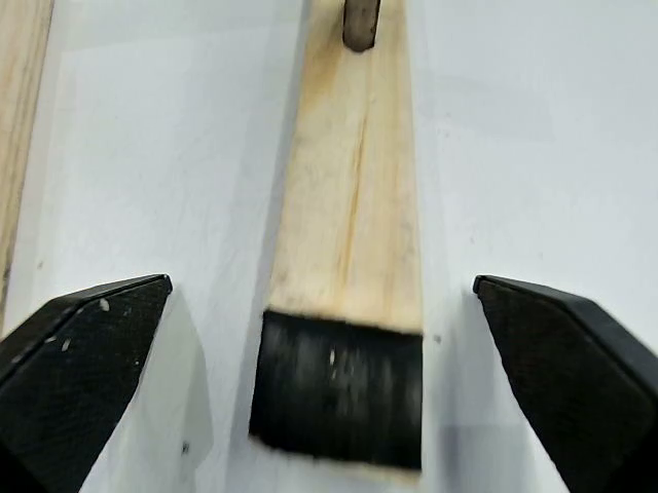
Prompt: Does the width of the black cap near <337, 389> exceed 7 cm?
Response: no

Prompt: If I'm looking through this camera, how far away is the black cap near <337, 389> in centimetres? No need to be exact. Number only.
Response: 8

